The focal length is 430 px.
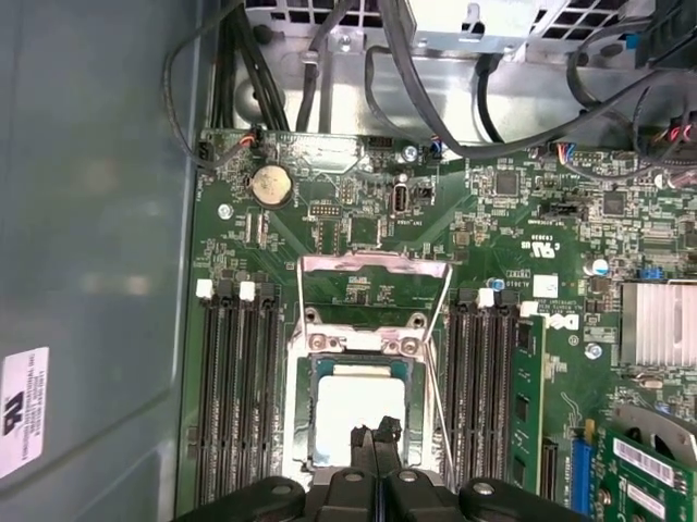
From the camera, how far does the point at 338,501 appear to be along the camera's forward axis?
0.325 feet

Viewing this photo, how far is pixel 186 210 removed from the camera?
0.216 metres

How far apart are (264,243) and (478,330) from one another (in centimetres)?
11.9

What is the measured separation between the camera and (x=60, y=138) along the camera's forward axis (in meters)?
0.117

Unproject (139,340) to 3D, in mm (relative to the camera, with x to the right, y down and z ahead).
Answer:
(-85, 30, 175)

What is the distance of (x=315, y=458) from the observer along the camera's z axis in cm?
21.2

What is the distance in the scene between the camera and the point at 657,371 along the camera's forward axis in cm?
22.4

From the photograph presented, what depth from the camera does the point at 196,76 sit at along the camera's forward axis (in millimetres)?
220

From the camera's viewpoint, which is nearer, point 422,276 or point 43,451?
point 43,451

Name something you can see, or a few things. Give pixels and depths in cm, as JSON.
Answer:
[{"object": "green memory stick", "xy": [526, 398], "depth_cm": 20.3}]

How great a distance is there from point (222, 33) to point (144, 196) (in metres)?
0.124

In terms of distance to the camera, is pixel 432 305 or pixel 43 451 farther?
pixel 432 305

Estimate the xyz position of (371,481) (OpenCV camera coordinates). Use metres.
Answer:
(0.006, 0.056, 0.111)

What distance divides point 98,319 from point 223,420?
9.7cm

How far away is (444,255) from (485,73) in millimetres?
104

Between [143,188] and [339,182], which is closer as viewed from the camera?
[143,188]

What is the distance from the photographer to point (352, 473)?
11.5cm

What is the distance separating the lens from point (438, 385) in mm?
221
